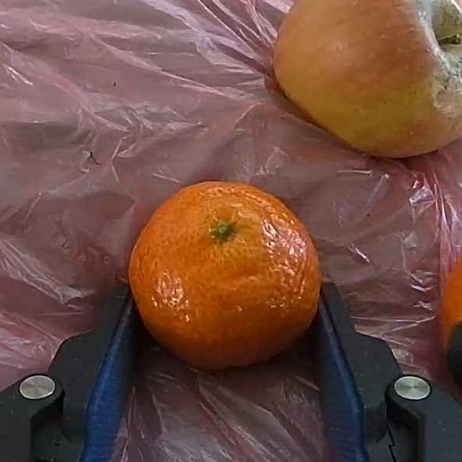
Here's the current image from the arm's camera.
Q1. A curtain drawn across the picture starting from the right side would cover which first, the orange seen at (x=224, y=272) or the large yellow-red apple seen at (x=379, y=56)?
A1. the large yellow-red apple

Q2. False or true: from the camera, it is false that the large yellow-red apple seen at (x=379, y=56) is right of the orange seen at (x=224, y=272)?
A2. false

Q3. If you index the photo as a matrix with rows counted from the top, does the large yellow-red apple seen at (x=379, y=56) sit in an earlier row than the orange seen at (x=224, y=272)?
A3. yes

